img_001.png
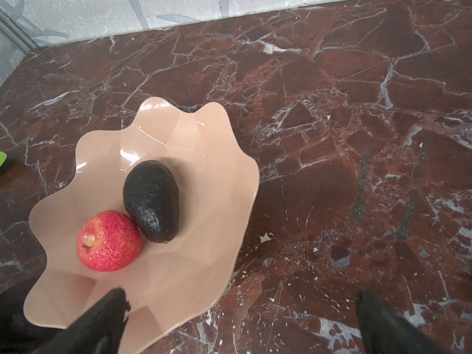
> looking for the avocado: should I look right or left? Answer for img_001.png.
left
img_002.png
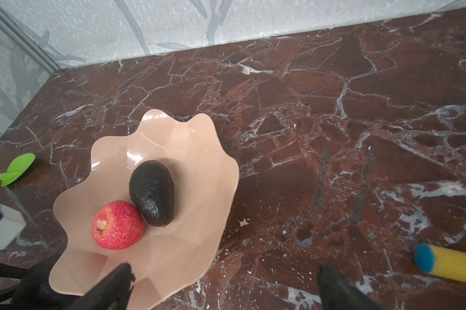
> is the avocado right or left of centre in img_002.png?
left
